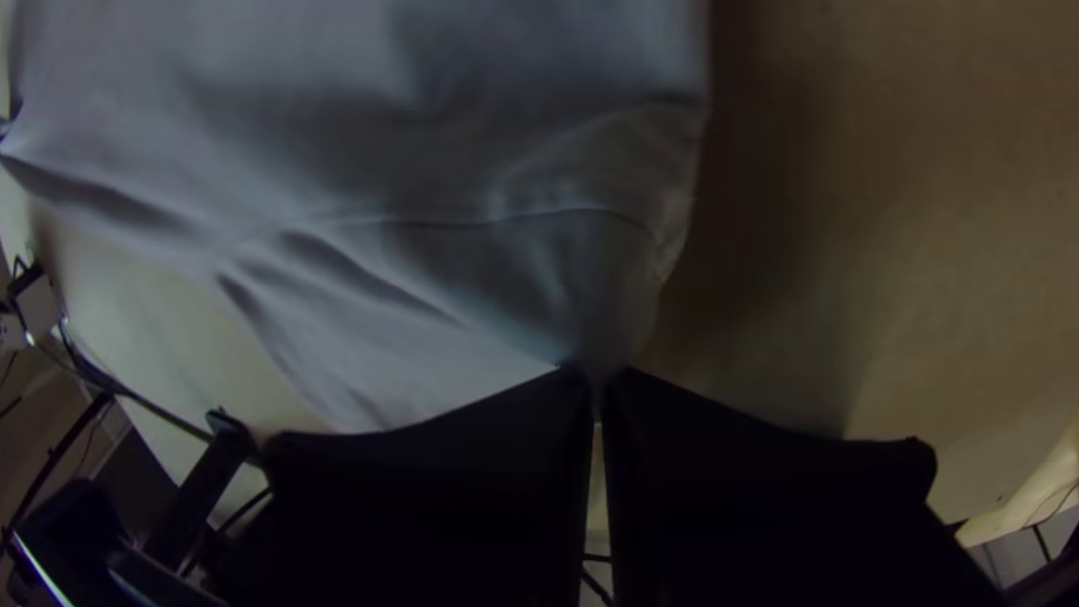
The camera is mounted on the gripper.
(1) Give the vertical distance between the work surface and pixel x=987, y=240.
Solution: Its height is 0.0 cm.
